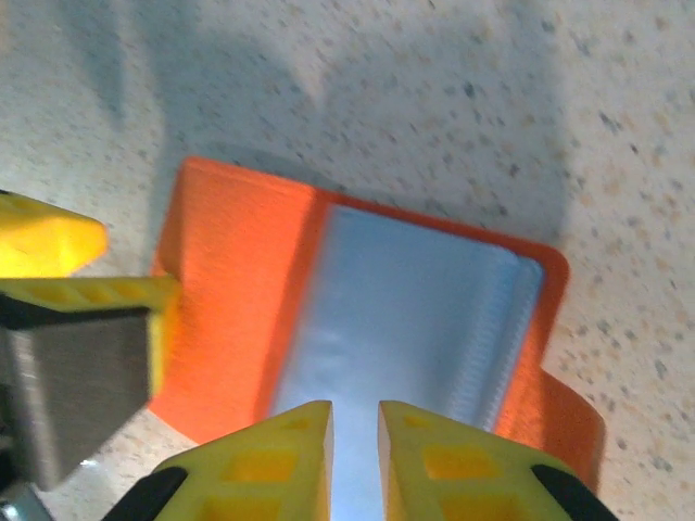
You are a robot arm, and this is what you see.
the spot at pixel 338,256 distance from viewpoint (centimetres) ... 14.1
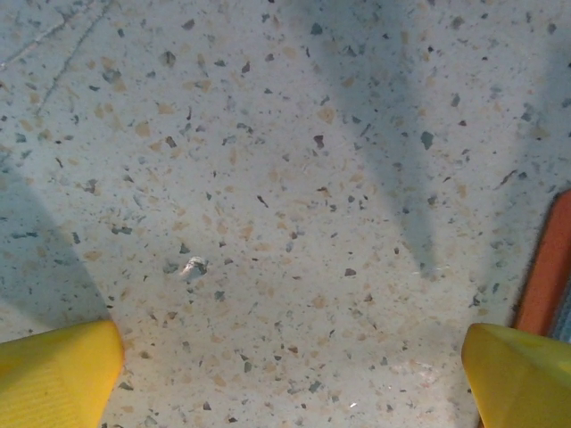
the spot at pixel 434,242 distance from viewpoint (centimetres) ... 9.4
